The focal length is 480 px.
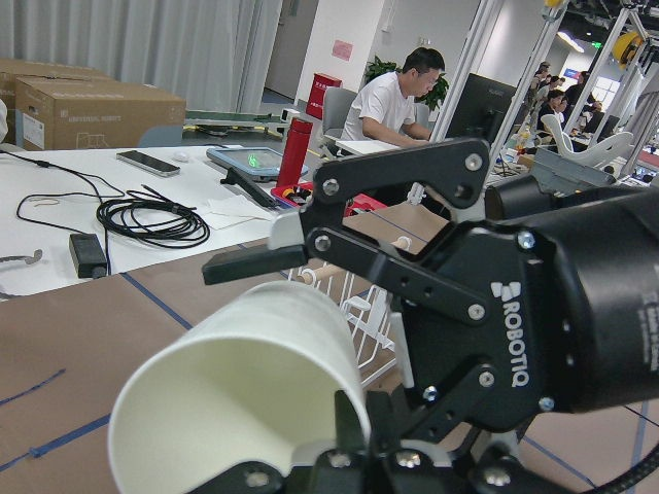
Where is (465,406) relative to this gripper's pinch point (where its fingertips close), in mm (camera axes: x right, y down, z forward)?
(35, -1, 10)

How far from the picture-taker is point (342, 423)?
0.135 metres

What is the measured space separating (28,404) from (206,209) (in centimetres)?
74.1

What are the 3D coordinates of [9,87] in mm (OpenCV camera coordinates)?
(-1756, -860, 2565)

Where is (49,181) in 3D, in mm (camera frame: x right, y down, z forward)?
(-641, -146, 1073)

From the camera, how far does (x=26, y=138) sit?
103.16 inches

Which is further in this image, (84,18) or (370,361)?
(84,18)

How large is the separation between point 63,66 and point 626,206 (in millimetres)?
3616

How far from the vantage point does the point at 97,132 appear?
2.703 metres

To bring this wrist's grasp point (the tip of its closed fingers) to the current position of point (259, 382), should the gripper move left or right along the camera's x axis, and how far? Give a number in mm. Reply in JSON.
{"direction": "left", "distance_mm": 44}

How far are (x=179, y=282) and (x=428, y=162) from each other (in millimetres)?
643

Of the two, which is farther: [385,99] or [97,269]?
[385,99]

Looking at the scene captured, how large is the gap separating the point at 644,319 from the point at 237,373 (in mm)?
152

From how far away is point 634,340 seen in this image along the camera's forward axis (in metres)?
0.148

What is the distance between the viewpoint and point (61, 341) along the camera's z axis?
0.564 m

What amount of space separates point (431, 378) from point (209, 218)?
102.6 centimetres

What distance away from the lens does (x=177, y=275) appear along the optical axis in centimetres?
75.4

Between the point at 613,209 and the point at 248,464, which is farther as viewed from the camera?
the point at 613,209

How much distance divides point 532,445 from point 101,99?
108.92 inches

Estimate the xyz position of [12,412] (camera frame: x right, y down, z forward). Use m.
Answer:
(-0.315, 0.163, 0.464)

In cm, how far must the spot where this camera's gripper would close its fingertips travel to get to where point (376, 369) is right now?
53.9

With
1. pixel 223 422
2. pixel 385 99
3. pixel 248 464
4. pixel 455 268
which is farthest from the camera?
pixel 385 99

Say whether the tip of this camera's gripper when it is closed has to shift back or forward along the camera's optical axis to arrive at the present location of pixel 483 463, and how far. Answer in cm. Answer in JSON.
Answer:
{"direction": "back", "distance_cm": 4.9}

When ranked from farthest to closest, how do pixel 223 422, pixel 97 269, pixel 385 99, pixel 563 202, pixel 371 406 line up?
pixel 385 99
pixel 97 269
pixel 563 202
pixel 223 422
pixel 371 406

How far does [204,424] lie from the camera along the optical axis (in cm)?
18.3

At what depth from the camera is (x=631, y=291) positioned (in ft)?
0.487

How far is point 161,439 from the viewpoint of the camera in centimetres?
16.7
